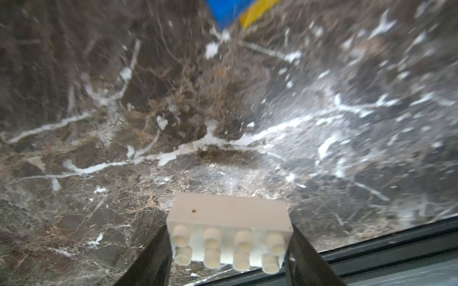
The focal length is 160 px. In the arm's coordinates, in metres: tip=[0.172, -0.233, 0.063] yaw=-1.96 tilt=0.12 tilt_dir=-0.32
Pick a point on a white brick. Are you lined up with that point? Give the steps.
White brick: at (228, 216)
Going straight down, the gripper lands at: (227, 234)
Offset right in the image ≈ 0.001 m
Offset up in the image ≈ 0.018 m
Image right, in the arm's axes = (cos(yaw), sin(yaw)) = (cos(-1.96), sin(-1.96)) = (-0.379, -0.925)
Image up, in the arm's axes = (-sin(yaw), cos(yaw)) = (0.925, -0.379)
Move = offset right × image right + offset up × image up = 0.001 × (-0.379, -0.925) + 0.018 × (0.925, -0.379) = (0.016, -0.008) m
Goal = tip + move = (0.172, -0.233) + (0.016, -0.008) = (0.188, -0.241) m
Length of the move = √(0.016² + (-0.008)²) = 0.018 m
Lined up (within 0.02 m)? 0.018 < 0.02, so yes
